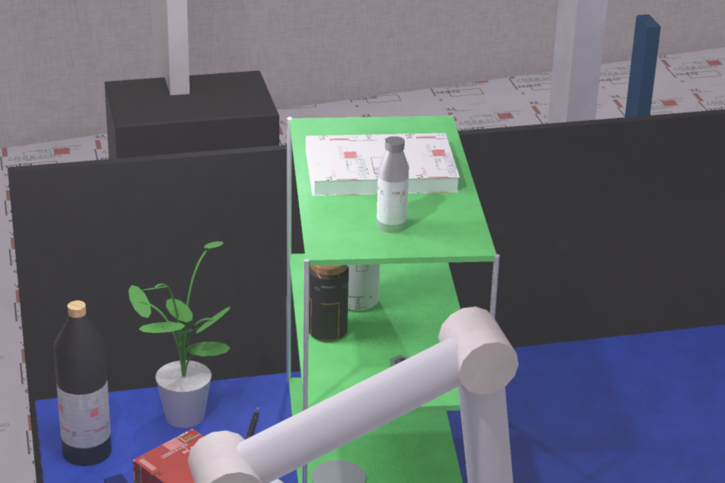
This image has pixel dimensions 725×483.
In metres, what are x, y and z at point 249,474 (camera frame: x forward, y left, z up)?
(2.276, 0.155, -0.320)

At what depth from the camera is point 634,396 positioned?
318.6 centimetres

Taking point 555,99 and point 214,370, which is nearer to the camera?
point 214,370

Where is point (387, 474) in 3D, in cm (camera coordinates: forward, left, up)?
(294.2, -4.5, -41.3)

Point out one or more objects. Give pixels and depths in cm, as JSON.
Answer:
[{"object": "pen", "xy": [252, 424], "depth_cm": 305.9}]

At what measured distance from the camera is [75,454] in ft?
9.666

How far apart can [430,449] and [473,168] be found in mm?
699

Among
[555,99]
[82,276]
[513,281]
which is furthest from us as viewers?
[555,99]

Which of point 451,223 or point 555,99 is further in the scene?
point 555,99

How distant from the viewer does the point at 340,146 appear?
108.85 inches

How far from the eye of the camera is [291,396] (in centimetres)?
314.1

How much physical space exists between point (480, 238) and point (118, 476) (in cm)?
79.8

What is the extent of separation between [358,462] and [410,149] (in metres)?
0.593

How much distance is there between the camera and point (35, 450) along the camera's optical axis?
3.550m

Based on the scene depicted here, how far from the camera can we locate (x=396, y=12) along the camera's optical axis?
6072 millimetres

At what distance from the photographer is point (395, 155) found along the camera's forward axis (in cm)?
251.5

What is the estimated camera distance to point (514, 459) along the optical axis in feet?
9.860

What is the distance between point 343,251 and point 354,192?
185 millimetres
